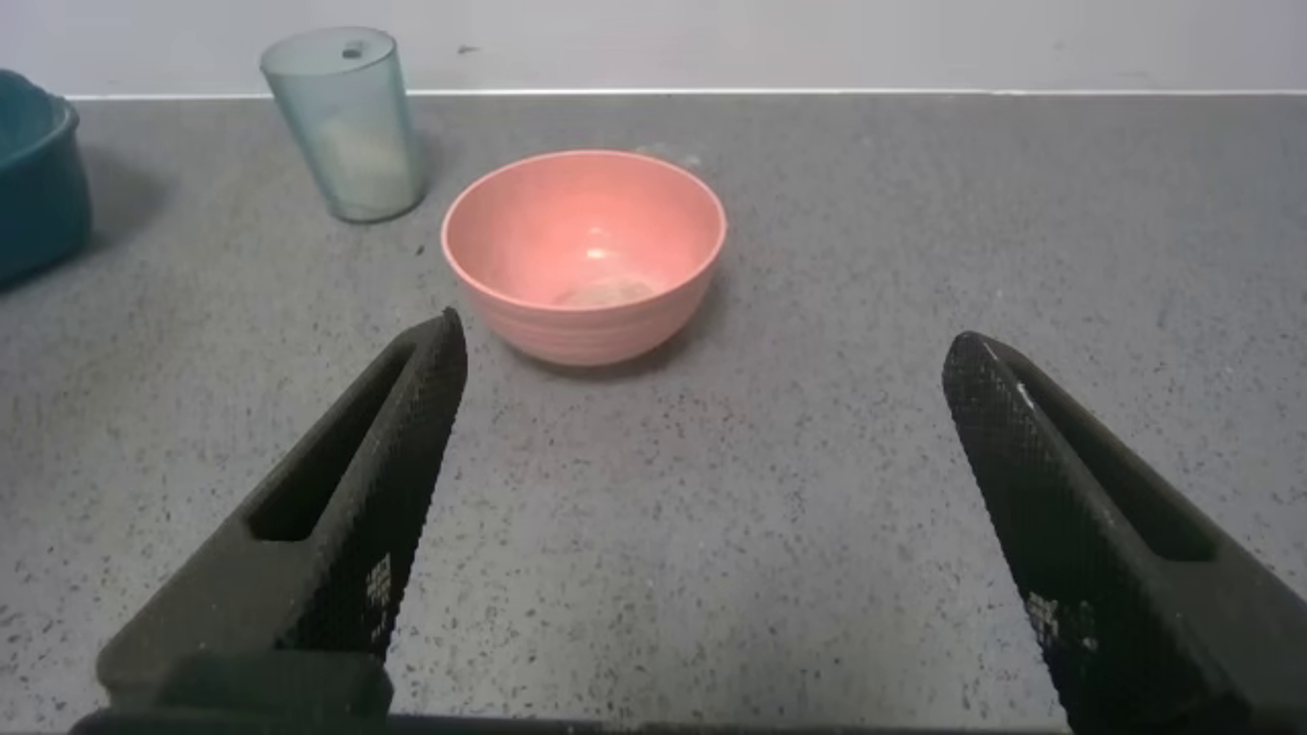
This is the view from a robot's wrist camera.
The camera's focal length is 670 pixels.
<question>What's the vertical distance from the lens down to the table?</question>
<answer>roughly 265 mm</answer>
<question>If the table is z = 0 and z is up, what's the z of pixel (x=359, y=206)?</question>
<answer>roughly 15 mm</answer>
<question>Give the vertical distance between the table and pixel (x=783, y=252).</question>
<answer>roughly 0 mm</answer>
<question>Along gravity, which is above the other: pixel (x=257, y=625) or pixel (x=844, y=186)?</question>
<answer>pixel (x=257, y=625)</answer>
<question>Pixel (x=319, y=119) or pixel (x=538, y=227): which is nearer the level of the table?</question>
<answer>pixel (x=538, y=227)</answer>
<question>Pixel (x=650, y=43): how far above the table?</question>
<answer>roughly 44 mm</answer>
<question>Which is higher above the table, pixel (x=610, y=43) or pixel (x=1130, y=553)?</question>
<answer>pixel (x=1130, y=553)</answer>
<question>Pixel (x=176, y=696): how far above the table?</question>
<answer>roughly 205 mm</answer>
